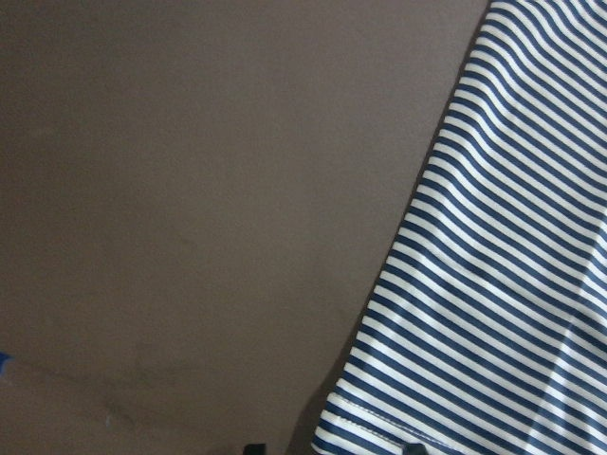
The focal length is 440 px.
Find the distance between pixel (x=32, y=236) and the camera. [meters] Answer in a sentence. In this image, the depth of pixel (x=32, y=236) is roughly 0.154 m.
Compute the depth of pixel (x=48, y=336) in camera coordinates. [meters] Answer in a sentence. The camera sees pixel (x=48, y=336) at a depth of 0.152 m.
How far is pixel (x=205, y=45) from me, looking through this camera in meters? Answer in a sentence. Pixel (x=205, y=45) is at a depth of 0.168 m.
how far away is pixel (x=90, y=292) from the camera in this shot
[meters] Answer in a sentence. Pixel (x=90, y=292) appears at a camera distance of 0.156 m.
